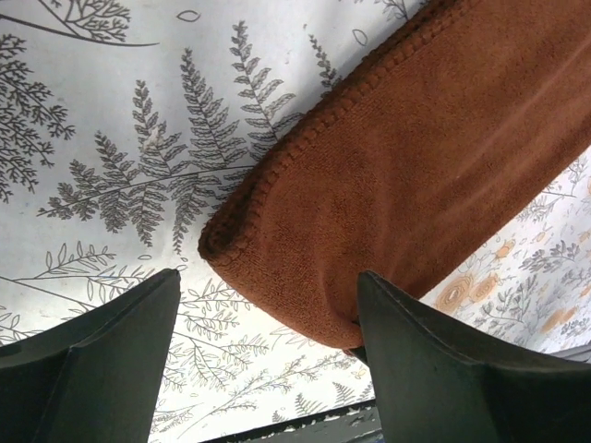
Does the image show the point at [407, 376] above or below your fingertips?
Below.
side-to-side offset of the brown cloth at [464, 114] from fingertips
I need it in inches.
Right 3.5 inches.
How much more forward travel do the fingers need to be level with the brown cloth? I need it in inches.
3.0 inches.
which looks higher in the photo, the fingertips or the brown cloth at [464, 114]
The brown cloth at [464, 114].
